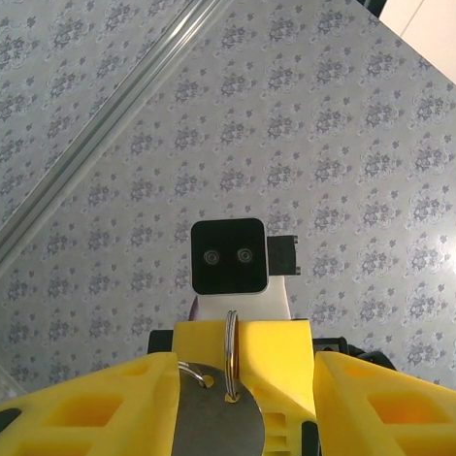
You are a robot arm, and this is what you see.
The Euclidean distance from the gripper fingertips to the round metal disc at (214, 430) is 29 mm.
